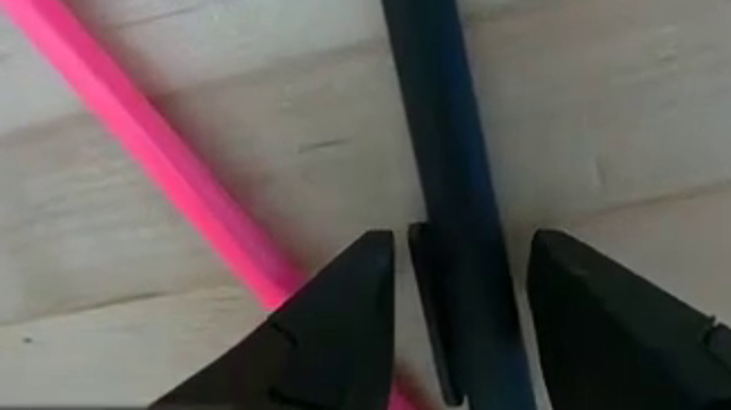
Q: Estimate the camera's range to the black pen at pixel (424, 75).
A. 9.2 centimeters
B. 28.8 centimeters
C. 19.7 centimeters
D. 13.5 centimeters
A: A
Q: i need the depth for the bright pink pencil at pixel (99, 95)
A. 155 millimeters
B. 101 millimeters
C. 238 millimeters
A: B
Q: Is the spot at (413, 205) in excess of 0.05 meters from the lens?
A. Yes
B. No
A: A
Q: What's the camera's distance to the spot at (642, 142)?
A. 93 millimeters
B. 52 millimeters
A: A
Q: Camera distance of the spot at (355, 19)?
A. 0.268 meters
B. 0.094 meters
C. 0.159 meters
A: B
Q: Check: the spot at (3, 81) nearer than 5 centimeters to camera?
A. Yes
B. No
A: B
